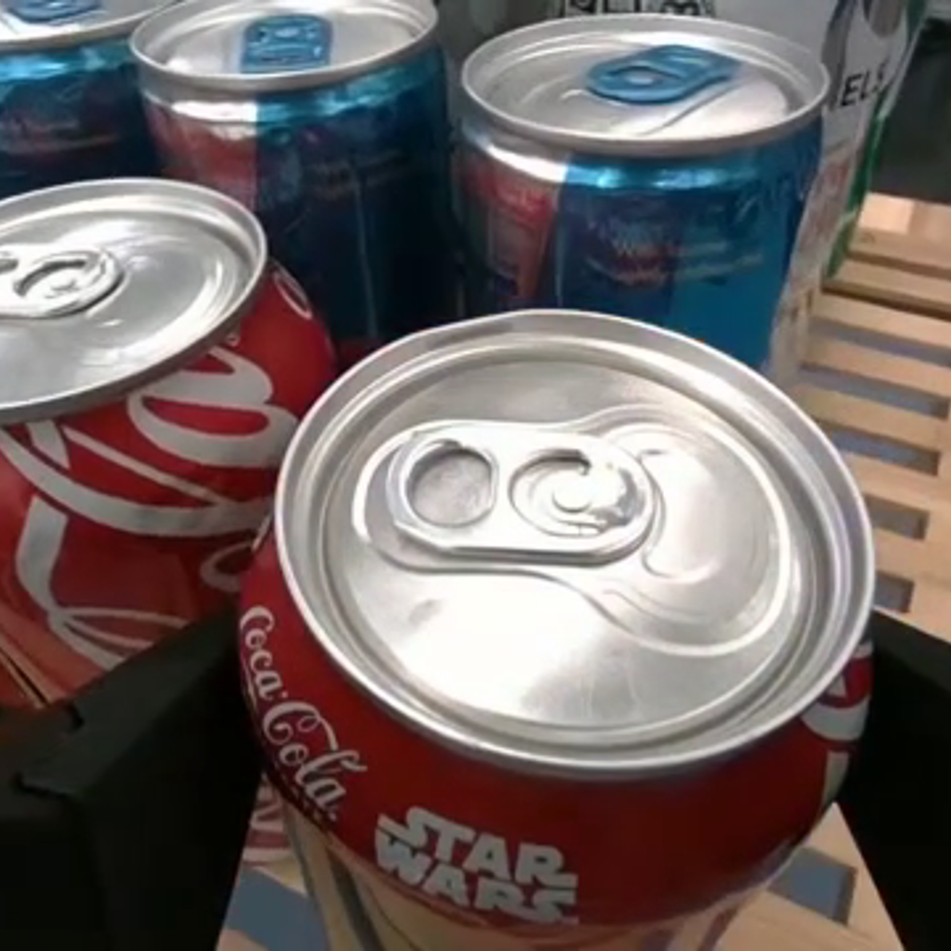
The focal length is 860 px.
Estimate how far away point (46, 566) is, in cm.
10.8
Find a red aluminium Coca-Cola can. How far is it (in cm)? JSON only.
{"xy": [563, 635], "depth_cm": 7.7}
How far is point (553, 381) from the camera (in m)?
0.10
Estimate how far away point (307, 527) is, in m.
0.08
